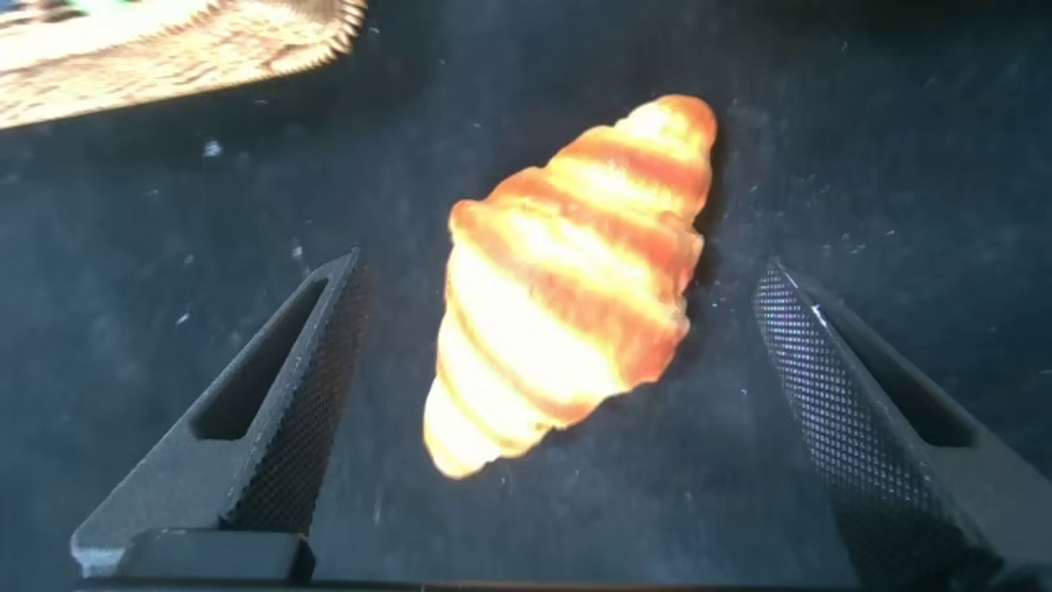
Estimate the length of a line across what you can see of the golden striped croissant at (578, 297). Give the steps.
Real size ~ 7.6 cm
Edges: (512, 176), (628, 388)
Size in pixels = sqrt((628 - 512)**2 + (388 - 176)**2) = 242 px
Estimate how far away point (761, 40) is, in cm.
16.7
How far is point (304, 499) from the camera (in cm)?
9.1
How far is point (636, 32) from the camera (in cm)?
17.4
